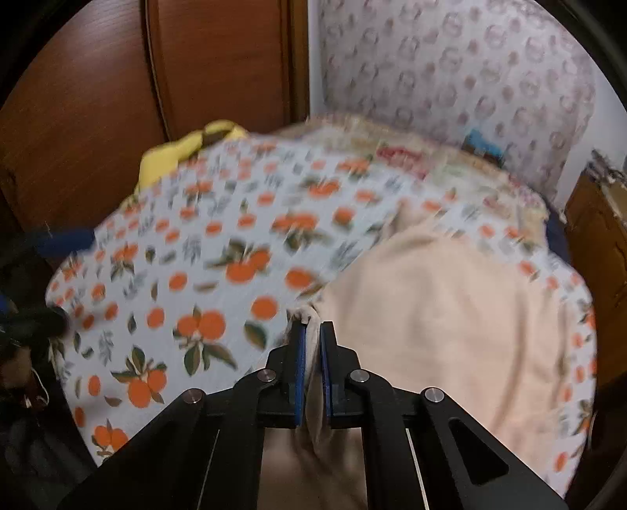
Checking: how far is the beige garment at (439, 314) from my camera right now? 13.0 centimeters
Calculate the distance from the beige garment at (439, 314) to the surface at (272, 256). 12.7 centimeters
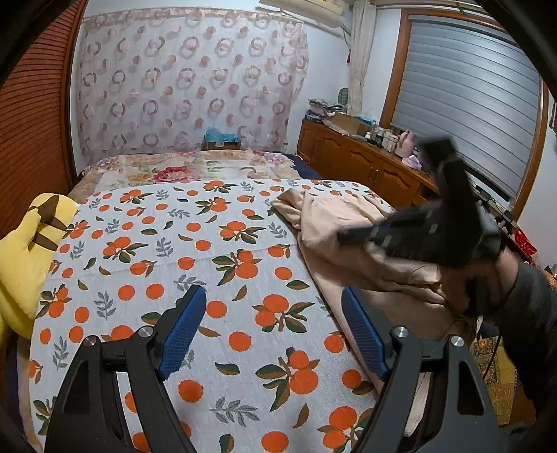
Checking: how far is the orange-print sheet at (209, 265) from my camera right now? 23.4 centimeters
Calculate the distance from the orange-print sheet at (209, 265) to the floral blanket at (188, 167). 99.4 centimeters
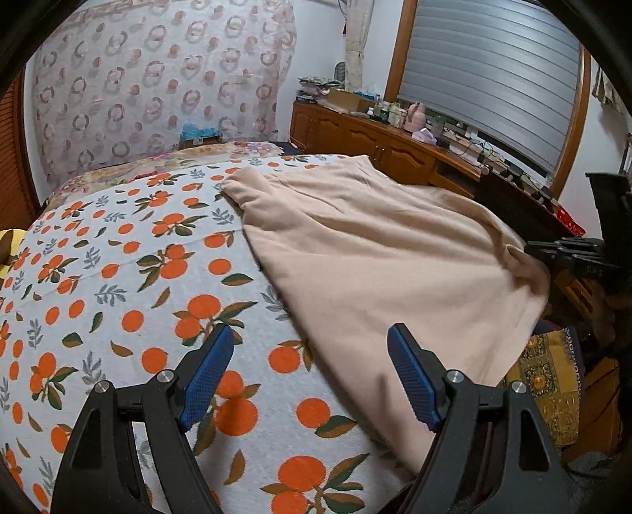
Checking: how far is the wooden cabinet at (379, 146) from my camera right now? 138.0 centimeters
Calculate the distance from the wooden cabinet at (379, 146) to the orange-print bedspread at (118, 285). 156.6 centimeters
